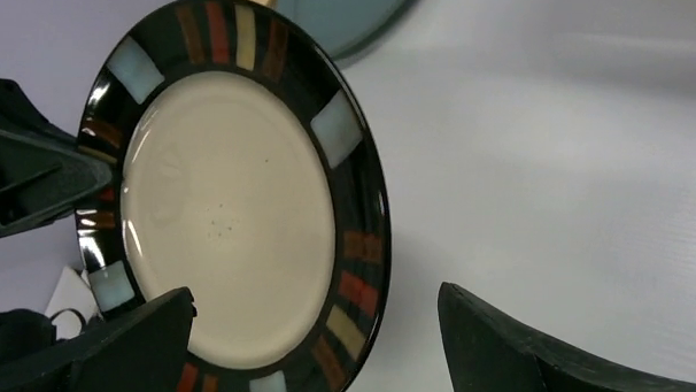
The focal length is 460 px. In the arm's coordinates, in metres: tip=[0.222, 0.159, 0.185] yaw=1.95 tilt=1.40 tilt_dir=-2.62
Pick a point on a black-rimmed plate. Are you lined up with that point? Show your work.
Black-rimmed plate: pixel (199, 35)
Going straight down, the gripper lands at: (506, 368)
Error right in the image ≈ -0.051 m
Error up in the image ≈ 0.139 m
Image right, in the arm's axes = (cos(yaw), sin(yaw)) = (cos(1.95), sin(1.95)) = (-0.370, 0.929)
Image up, in the arm's axes = (-sin(yaw), cos(yaw)) = (-0.929, -0.370)
Move = error right × image right + error up × image up = -0.051 × (-0.370, 0.929) + 0.139 × (-0.929, -0.370) = (-0.110, -0.099) m
Goal = tip + move = (0.222, 0.159) + (-0.110, -0.099) = (0.112, 0.060) m
Distance to move = √((-0.110)² + (-0.099)²) = 0.148 m
Lined up (within 0.02 m)? 0.148 ≥ 0.02, so no
